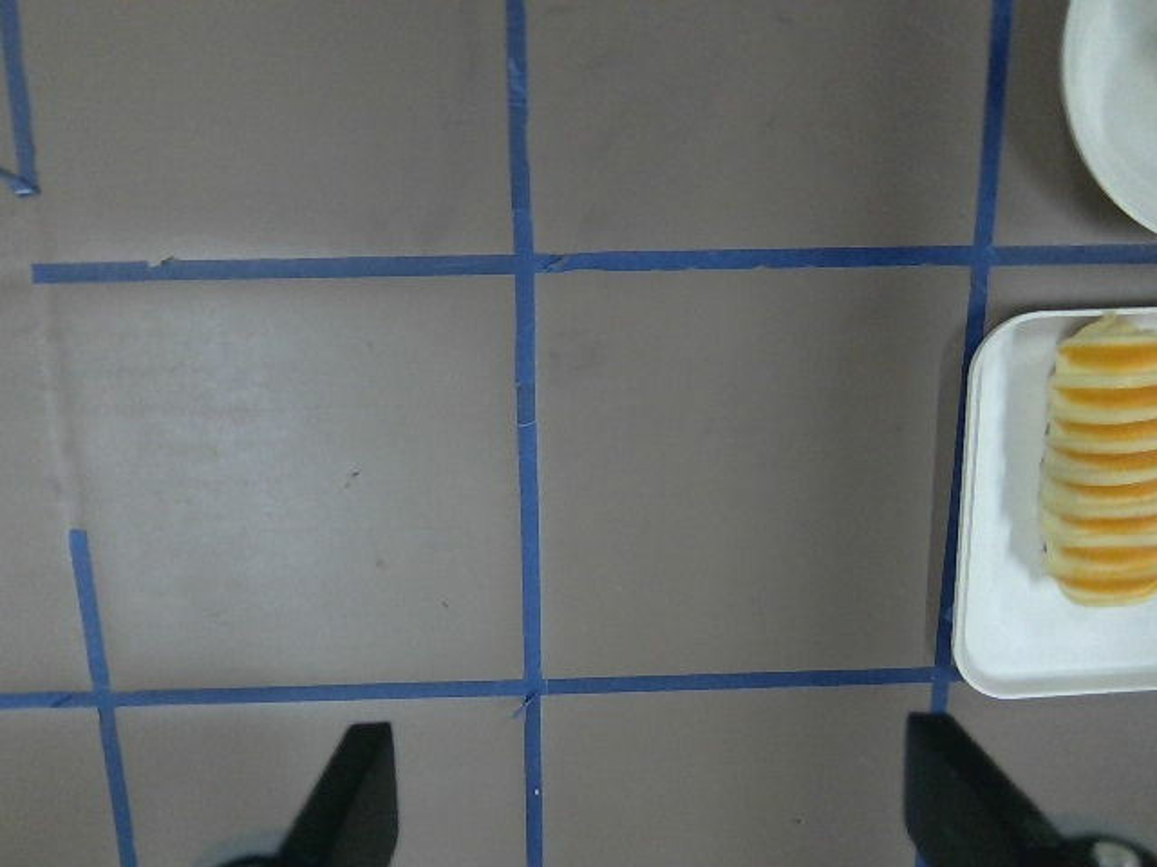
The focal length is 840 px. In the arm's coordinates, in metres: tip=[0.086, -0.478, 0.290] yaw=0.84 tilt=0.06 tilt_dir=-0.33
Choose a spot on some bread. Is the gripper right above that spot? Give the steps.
Bread: pixel (1098, 470)
Spot straight below the gripper: (592, 449)
Error right in the image ≈ 0.256 m
Error up in the image ≈ -0.010 m
Image right, in the arm's axes = (cos(yaw), sin(yaw)) = (cos(0.84), sin(0.84)) = (0.667, 0.745)
Image up, in the arm's axes = (-sin(yaw), cos(yaw)) = (-0.745, 0.667)
Move = error right × image right + error up × image up = 0.256 × (0.667, 0.745) + (-0.010) × (-0.745, 0.667) = (0.178, 0.184) m
Target = tip + move = (0.086, -0.478) + (0.178, 0.184) = (0.264, -0.294) m
Length of the move = √(0.178² + 0.184²) = 0.256 m
Lined up (within 0.02 m)? 0.256 ≥ 0.02, so no
